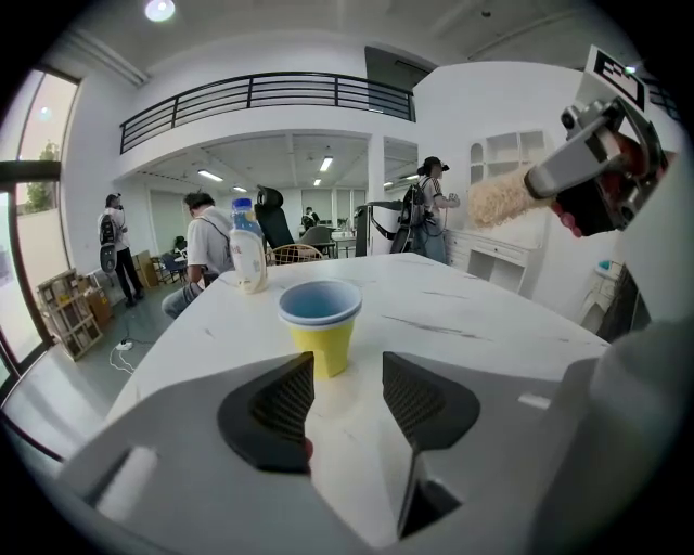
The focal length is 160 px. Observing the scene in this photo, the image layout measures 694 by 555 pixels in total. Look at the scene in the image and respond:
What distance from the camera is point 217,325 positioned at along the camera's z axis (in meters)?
0.217

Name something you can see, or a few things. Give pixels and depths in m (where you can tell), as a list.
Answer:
- cup (320, 324): 0.115 m
- railed mezzanine (267, 93)

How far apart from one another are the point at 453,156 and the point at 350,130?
1.700 meters

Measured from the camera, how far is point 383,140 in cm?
240.6

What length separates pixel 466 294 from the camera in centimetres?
30.2

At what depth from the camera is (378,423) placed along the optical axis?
103 millimetres

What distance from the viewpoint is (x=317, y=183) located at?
16.013 ft

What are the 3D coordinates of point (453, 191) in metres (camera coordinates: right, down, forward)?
(1.585, -1.220, 1.982)

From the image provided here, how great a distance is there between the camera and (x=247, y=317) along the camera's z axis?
245 mm

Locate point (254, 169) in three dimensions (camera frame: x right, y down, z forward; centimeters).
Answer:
(-267.4, -308.6, 394.5)

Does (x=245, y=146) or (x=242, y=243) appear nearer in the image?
(x=242, y=243)

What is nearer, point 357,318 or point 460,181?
point 357,318

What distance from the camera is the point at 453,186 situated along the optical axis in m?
1.960

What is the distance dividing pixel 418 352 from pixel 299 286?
0.509 ft

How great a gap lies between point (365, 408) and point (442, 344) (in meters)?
0.128

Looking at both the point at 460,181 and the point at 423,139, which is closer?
the point at 460,181

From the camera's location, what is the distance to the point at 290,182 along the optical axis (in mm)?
4976

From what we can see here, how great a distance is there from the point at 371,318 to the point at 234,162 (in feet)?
16.532
